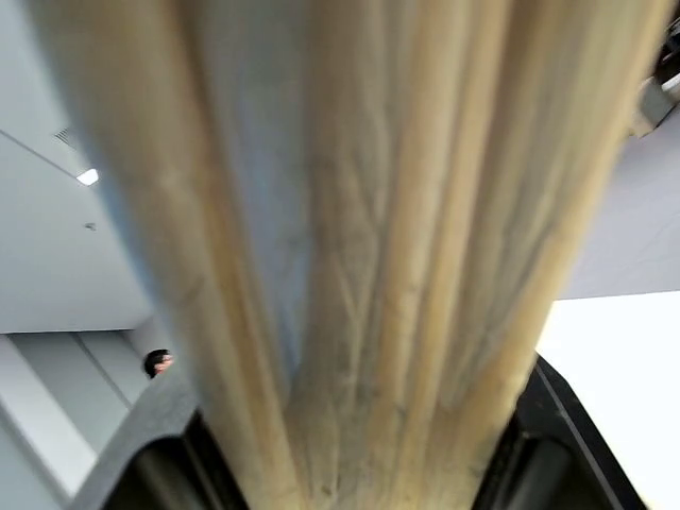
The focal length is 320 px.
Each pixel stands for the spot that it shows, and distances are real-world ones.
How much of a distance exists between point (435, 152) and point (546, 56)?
1.8 cm

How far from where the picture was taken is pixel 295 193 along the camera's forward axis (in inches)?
1.86

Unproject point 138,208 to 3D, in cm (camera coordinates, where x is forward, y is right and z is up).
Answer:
(4.6, -3.0, 0.9)

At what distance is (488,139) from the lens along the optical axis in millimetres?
46

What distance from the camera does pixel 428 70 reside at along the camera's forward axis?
42 millimetres

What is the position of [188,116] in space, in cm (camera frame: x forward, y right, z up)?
(4.3, -2.2, 2.1)

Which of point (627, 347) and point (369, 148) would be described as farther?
point (627, 347)

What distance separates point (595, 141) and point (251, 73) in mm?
47

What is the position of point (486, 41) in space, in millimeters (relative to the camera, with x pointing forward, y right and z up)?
(41, 17, 30)

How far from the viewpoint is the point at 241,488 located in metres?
0.063

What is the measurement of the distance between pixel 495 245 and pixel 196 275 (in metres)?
0.046

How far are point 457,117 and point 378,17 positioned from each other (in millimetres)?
16

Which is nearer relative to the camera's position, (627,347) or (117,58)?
(117,58)

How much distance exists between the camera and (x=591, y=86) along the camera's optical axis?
0.136 feet

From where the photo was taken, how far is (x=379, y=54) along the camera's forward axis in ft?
0.136

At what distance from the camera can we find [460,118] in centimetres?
4.4

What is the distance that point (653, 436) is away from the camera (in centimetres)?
31.0

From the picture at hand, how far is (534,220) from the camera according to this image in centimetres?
4.8

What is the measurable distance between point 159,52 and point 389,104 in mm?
29

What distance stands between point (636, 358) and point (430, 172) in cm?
51.8
